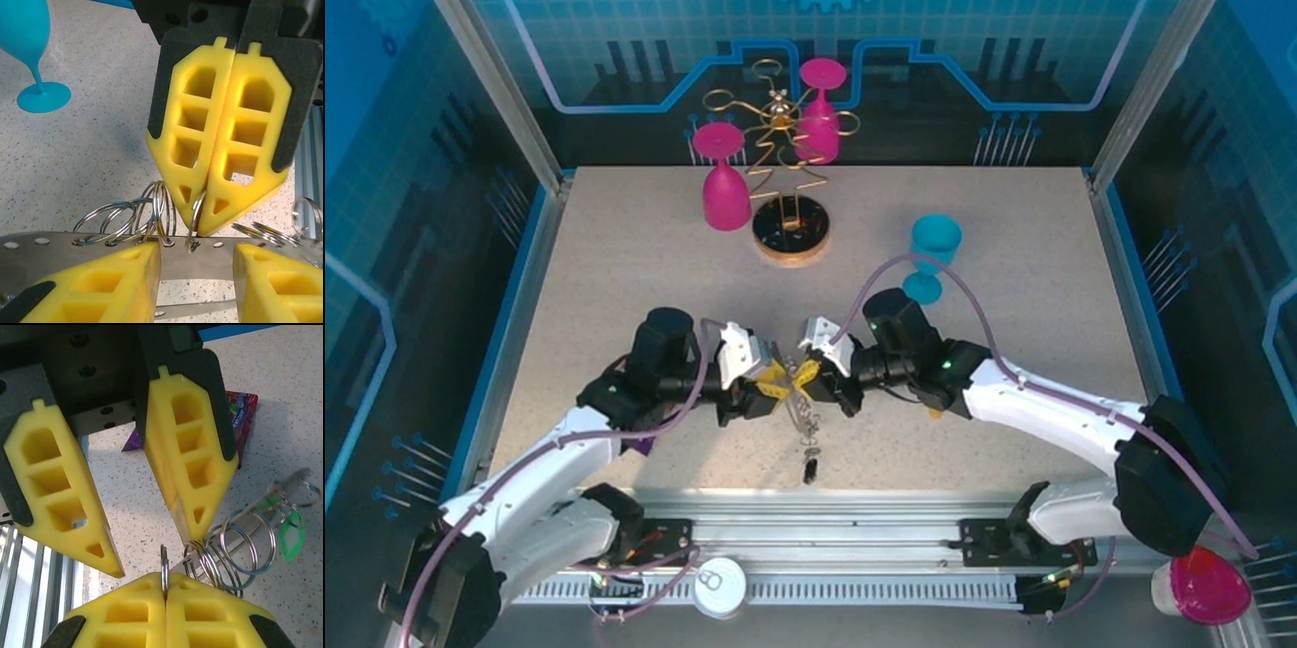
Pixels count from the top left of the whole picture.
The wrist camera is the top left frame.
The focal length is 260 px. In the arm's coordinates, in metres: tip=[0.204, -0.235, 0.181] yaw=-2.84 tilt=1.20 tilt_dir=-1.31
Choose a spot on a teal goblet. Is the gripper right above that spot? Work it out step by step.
Teal goblet: pixel (25, 40)
Going straight down, the gripper lands at: (193, 268)
Offset right in the image ≈ -0.198 m
Offset up in the image ≈ 0.271 m
Image right, in the arm's axes = (cos(yaw), sin(yaw)) = (cos(-2.84), sin(-2.84)) = (-0.955, -0.297)
Image up, in the arm's axes = (-sin(yaw), cos(yaw)) = (0.297, -0.955)
Move = offset right × image right + offset up × image up = -0.198 × (-0.955, -0.297) + 0.271 × (0.297, -0.955) = (0.270, -0.200) m
Goal = tip + move = (0.204, -0.235) + (0.270, -0.200) = (0.474, -0.435) m
Length of the move = √(0.270² + (-0.200)²) = 0.336 m
Lined up (within 0.02 m)? 0.336 ≥ 0.02, so no
